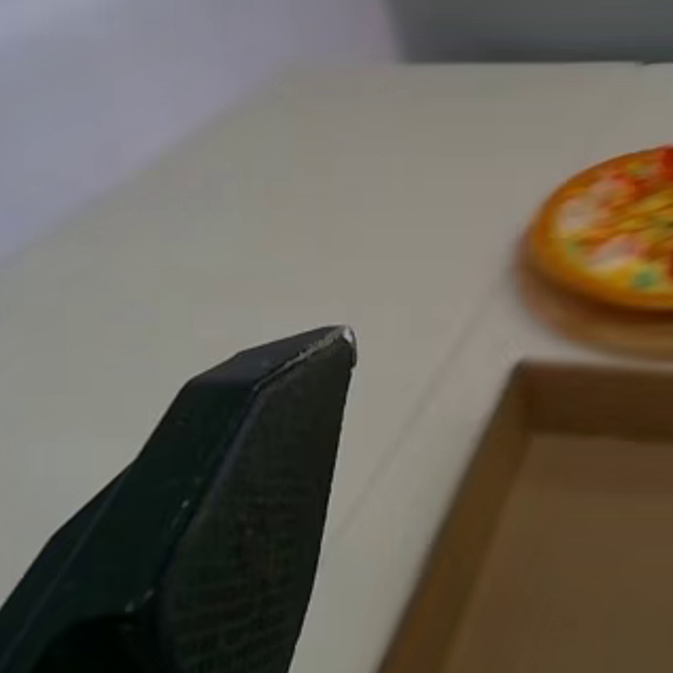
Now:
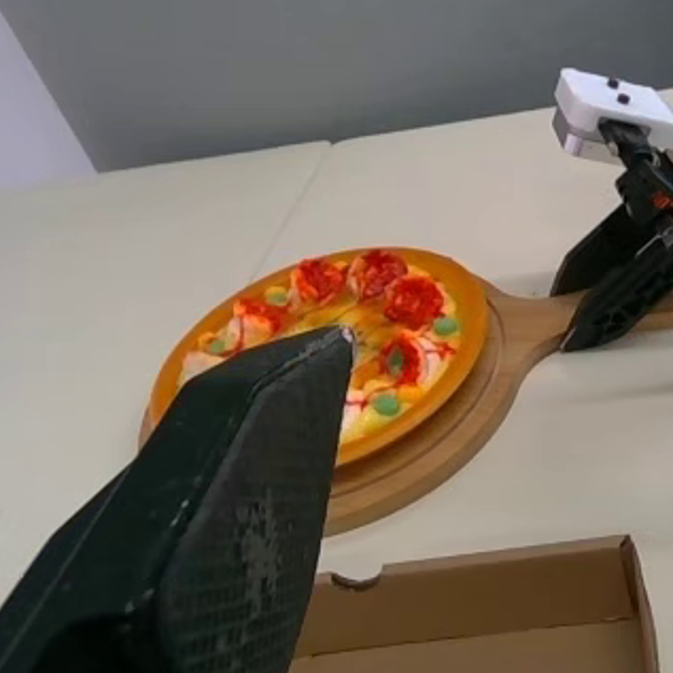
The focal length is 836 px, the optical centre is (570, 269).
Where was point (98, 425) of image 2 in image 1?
[475, 246]
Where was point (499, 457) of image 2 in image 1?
out of view
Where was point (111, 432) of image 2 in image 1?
[486, 252]
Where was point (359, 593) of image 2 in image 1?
out of view
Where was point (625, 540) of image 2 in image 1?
out of view
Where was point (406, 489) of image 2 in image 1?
out of view
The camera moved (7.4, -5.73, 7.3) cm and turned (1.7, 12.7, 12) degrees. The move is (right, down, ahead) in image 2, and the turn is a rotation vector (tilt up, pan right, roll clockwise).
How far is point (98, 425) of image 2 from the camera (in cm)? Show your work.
In image 1: (475, 246)
Lens distortion: too large to triangulate
Depth ≈ 43.8 cm
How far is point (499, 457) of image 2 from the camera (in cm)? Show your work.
In image 1: out of view, so can't triangulate
Depth ≈ 36.8 cm
